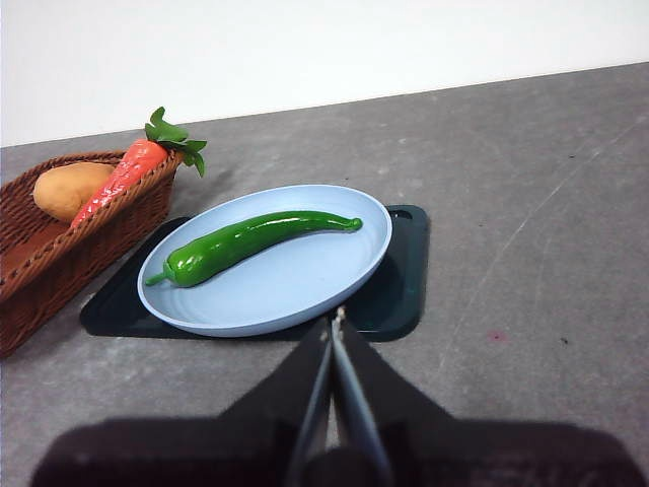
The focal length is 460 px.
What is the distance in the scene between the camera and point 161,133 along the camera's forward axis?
1.549 ft

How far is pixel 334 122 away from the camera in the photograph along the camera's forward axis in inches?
26.35

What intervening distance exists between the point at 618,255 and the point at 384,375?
28.7cm

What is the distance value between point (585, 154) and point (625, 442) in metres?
0.31

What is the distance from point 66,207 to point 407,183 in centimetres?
34.2

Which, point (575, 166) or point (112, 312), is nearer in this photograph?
point (112, 312)

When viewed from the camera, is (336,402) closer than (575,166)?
Yes

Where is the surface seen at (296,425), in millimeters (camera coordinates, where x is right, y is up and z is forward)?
(-6, -30, 76)

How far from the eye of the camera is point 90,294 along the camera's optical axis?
15.60 inches

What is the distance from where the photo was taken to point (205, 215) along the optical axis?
41.3 cm

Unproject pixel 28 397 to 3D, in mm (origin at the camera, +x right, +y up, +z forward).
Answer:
(-203, -104, 306)

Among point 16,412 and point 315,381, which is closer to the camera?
point 315,381

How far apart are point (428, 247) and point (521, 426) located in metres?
0.31

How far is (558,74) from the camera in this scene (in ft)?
2.13

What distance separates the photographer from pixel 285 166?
559mm

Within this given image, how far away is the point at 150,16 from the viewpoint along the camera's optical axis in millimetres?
719

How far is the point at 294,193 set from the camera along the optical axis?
16.85 inches
